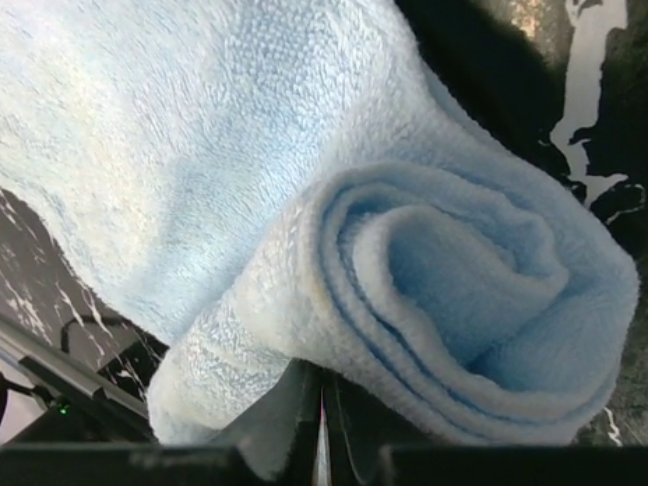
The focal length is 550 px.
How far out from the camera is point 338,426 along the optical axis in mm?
86

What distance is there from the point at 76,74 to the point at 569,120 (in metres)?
0.13

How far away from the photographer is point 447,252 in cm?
10.1

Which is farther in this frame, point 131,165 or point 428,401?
point 131,165

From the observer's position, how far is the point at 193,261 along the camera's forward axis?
0.574ft

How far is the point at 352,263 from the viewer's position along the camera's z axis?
4.08 inches

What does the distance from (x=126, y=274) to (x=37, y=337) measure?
0.30 meters

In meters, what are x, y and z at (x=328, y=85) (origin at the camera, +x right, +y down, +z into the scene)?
(0.001, -0.032, 0.116)

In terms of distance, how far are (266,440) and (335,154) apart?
0.204ft

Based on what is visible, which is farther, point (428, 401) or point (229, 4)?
point (229, 4)

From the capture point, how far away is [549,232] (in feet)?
0.32

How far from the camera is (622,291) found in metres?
0.10

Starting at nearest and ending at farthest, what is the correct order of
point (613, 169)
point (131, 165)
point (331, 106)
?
point (613, 169), point (331, 106), point (131, 165)

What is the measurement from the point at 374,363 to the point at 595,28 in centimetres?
6.7

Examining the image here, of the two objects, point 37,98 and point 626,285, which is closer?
point 626,285

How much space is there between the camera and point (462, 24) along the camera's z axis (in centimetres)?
9.9

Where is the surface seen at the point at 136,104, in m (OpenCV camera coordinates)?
(-0.051, -0.038, 0.153)

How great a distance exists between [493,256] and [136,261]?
0.444 feet

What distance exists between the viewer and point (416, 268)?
0.335 feet

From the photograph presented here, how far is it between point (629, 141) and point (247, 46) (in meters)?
0.08

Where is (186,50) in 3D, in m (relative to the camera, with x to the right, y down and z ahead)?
(-0.033, -0.046, 0.134)

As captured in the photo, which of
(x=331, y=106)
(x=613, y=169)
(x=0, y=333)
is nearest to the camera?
(x=613, y=169)

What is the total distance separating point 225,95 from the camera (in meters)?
0.13
